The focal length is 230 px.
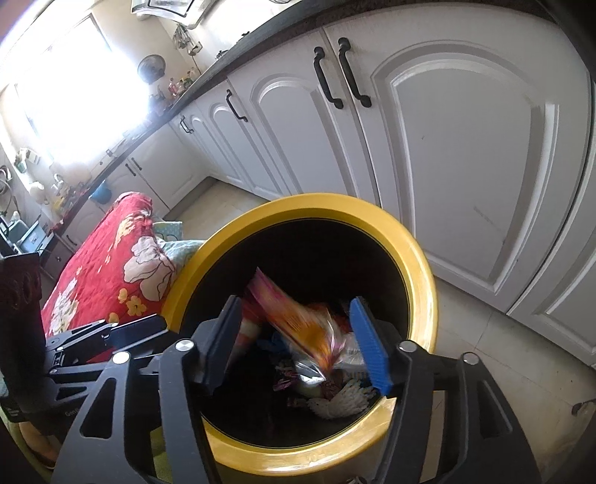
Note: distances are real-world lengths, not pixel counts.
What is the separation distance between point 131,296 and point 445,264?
0.596 m

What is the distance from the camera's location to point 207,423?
0.454 ft

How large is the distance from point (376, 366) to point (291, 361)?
297mm

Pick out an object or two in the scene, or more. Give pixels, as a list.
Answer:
- tiled floor [522, 354]

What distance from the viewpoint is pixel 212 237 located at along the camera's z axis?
0.278 meters

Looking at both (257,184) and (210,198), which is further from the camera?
(210,198)

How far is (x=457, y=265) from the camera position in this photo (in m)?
0.426

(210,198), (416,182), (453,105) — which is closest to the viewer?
(453,105)

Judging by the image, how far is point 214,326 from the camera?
3.54 inches

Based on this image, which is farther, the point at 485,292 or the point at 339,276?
the point at 485,292

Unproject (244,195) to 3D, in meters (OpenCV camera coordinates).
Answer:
(-0.329, -0.311, 1.397)

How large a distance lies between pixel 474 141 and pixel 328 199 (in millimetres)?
235

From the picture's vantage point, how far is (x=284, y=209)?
26.2 cm

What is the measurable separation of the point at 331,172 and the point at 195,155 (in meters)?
1.409

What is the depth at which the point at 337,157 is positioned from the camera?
0.496 meters

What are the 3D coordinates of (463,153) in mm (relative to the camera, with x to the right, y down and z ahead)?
(247, -134, 249)

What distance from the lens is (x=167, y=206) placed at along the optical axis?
1.631 m

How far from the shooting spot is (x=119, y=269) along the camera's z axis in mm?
227
